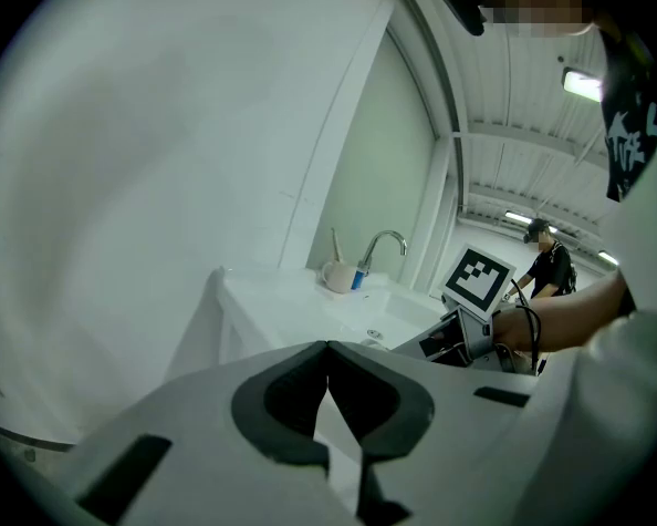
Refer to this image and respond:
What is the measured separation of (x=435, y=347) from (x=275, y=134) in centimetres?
47.7

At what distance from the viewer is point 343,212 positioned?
0.78m

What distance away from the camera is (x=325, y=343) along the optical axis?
0.10 m

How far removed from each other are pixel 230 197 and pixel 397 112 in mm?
1265

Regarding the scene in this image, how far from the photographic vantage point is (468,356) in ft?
0.42

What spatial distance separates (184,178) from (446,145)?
254.3 centimetres

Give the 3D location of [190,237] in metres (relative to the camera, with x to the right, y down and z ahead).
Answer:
(-0.264, -0.048, 0.264)

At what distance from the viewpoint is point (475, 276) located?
0.14m

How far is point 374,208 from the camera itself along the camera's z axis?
0.98 meters

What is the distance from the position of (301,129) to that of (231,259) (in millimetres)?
358

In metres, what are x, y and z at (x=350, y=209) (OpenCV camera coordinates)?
(0.109, -0.267, 0.811)

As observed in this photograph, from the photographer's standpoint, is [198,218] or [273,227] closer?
[198,218]

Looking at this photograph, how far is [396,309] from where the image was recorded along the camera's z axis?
84.0 cm

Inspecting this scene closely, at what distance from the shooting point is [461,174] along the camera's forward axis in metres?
2.40

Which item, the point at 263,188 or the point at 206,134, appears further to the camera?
the point at 263,188

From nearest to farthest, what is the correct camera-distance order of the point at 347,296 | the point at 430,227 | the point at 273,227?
1. the point at 273,227
2. the point at 347,296
3. the point at 430,227

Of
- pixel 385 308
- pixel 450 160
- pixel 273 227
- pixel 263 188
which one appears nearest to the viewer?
pixel 263 188

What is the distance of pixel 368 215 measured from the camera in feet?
3.13

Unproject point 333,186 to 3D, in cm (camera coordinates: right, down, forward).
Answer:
(2.2, -33.0, 68.1)

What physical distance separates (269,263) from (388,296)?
683 mm

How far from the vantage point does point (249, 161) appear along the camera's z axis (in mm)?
295

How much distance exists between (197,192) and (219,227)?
8.2 cm

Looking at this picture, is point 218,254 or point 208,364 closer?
point 218,254
